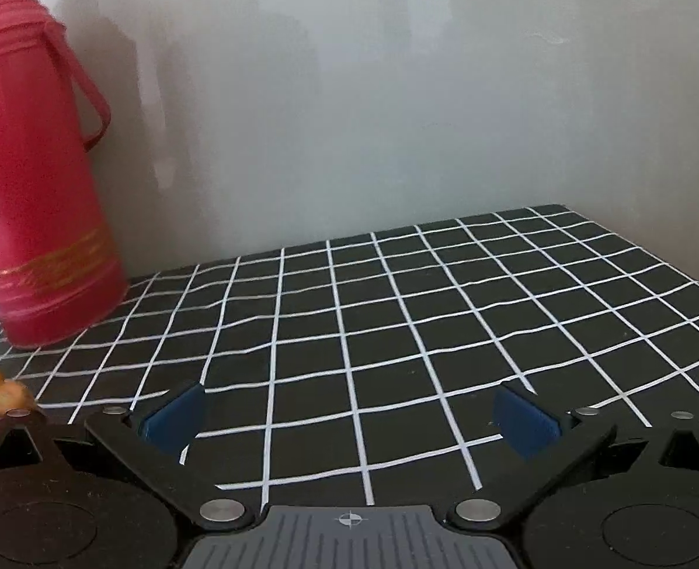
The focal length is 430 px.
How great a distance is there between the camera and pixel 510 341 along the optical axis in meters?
0.255

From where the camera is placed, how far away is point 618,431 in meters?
0.077

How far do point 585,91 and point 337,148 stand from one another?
1.018ft

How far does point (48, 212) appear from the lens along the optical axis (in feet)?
1.003

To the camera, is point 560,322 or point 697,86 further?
point 697,86

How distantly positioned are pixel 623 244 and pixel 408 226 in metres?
0.224

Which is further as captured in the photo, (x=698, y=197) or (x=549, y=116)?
(x=698, y=197)

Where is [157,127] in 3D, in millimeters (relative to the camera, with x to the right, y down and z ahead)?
(-201, -163, 404)

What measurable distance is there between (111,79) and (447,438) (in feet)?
1.489

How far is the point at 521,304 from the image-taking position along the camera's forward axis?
291 millimetres

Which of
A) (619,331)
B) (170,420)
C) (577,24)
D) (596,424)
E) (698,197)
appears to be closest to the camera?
(596,424)

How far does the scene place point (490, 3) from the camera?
0.387 metres

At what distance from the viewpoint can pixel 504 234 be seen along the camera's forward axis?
1.341ft

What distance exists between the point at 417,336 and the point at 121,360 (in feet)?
0.707

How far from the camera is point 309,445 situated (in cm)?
20.4

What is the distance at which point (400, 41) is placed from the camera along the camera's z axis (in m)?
0.398

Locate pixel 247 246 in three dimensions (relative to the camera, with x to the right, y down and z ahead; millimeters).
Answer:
(-110, -41, 464)

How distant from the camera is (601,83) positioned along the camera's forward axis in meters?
0.429

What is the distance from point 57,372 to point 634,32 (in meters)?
0.726

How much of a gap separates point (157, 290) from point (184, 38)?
25.9 centimetres

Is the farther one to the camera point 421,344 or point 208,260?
point 208,260

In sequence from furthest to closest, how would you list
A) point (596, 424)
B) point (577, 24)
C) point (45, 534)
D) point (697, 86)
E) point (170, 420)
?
point (697, 86)
point (577, 24)
point (170, 420)
point (596, 424)
point (45, 534)

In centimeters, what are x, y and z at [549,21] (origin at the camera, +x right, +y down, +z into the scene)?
(23.1, -30.1, 39.7)
